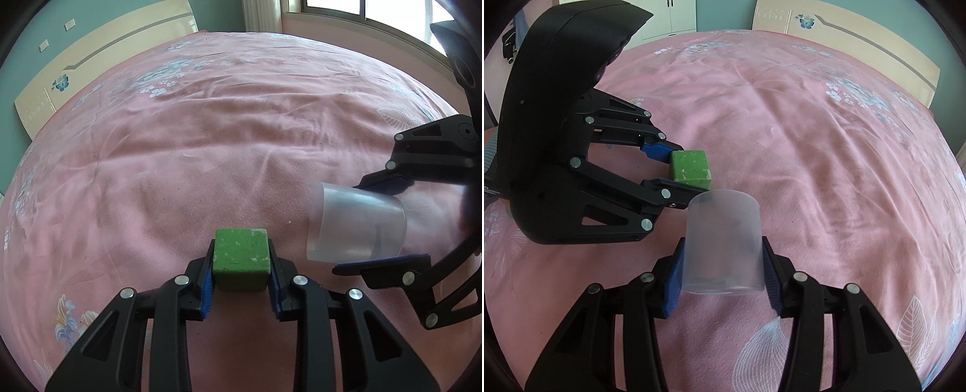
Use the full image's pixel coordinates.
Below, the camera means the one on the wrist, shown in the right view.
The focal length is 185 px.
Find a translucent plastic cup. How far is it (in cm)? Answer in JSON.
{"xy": [723, 244], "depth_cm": 9.1}
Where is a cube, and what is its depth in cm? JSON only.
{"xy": [690, 168], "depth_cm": 13.8}
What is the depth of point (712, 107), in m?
0.221
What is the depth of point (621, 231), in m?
0.084
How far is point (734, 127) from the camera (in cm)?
19.8
